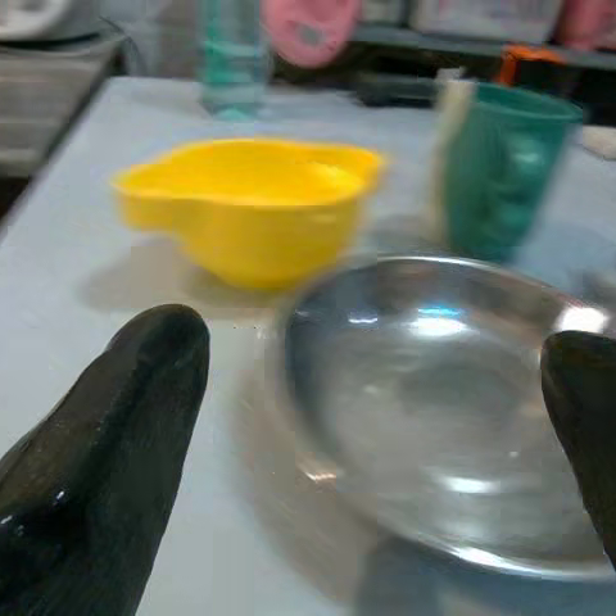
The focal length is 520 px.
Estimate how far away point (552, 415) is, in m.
0.10
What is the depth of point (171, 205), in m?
0.23
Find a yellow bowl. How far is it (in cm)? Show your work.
Location: (277, 234)
Opposite edges: (119, 202), (358, 221)
Size in pixels = sqrt((358 - 119)^2 + (221 - 202)^2) = 240 px
Real size: about 10.8 cm
Distance from the camera = focal length * real size / size in pixels = 520 * 10.8 / 240 = 23.4 cm
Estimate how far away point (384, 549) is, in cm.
16.4
